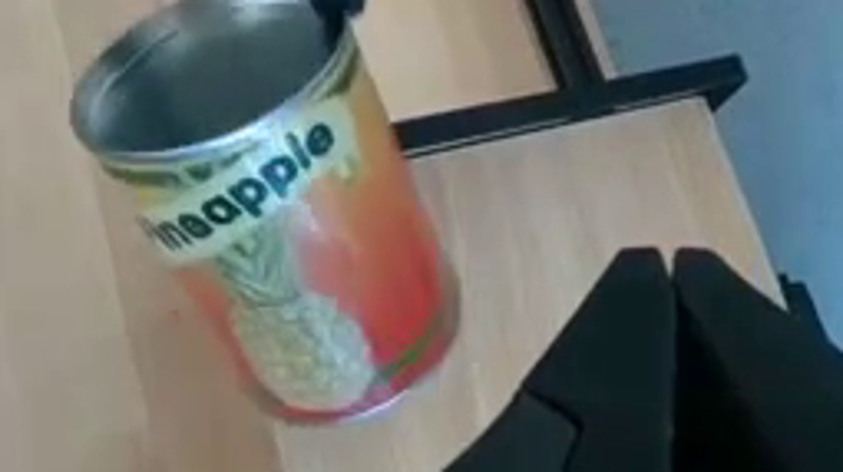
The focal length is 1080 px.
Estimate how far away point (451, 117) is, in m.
0.371
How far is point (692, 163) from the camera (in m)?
0.428
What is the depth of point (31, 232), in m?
0.489
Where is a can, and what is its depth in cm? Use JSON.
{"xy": [289, 193], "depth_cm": 24.0}
